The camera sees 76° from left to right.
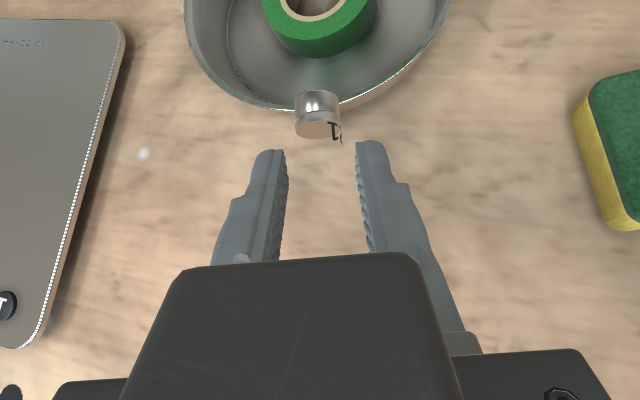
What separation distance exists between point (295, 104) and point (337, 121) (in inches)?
0.74

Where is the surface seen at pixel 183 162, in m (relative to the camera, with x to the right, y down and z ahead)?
(-0.087, -0.024, 0.260)

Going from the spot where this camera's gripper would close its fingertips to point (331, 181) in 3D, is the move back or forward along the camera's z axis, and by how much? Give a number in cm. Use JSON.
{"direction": "forward", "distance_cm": 6.4}

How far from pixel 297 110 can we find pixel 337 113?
1.6 centimetres

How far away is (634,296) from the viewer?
0.604 feet

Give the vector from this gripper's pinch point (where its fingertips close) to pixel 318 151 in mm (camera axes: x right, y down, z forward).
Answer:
(-1, -13, 70)

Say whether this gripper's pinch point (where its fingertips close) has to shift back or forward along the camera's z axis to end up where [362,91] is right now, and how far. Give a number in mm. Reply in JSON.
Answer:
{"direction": "forward", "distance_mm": 27}

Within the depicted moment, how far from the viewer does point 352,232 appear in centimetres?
22.3

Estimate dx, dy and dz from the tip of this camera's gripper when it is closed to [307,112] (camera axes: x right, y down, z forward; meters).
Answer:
(-0.005, -0.019, -0.008)

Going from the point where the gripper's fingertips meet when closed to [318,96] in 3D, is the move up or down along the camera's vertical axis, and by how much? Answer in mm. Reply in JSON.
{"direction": "up", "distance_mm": 26}

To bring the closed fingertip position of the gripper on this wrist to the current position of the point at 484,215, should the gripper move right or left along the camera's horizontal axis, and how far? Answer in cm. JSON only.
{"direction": "right", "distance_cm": 8.3}

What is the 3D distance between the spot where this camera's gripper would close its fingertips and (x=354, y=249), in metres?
0.070

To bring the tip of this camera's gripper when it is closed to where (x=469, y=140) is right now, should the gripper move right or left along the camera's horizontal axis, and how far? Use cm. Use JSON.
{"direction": "right", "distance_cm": 7.9}

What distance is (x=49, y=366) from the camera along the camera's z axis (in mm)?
256

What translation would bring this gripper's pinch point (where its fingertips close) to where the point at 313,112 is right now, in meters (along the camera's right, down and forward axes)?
(-0.003, -0.019, -0.009)

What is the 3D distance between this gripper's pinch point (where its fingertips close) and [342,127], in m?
0.075

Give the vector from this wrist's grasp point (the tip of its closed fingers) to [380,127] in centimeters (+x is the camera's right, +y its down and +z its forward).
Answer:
(3.4, -2.6, 6.3)

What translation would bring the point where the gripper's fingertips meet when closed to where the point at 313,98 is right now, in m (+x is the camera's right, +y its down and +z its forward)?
(-0.003, -0.025, -0.008)

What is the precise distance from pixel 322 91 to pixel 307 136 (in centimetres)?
2.0

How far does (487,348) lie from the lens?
0.195m
